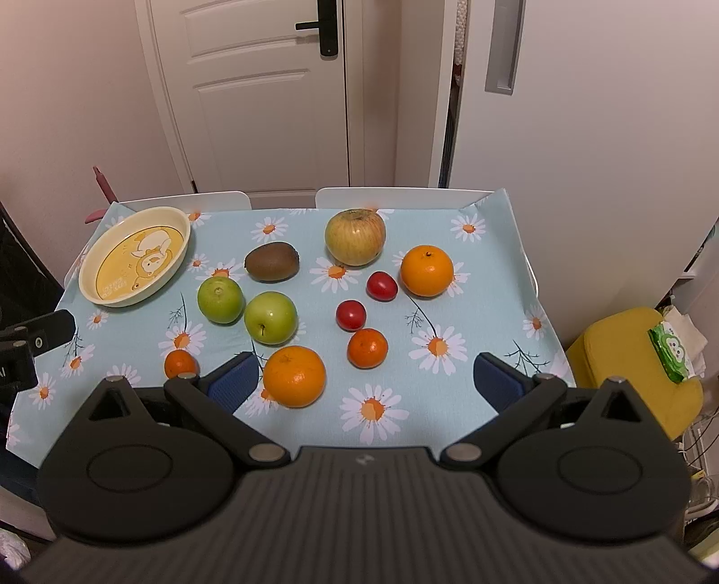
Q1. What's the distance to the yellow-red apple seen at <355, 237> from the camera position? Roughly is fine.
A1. around 37cm

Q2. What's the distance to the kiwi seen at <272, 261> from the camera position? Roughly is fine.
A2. around 38cm

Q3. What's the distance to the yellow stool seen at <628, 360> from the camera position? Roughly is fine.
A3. around 64cm

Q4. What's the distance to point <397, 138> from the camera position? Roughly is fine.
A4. around 127cm

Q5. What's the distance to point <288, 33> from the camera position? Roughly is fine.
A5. around 94cm

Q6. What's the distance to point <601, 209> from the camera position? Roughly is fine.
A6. around 55cm

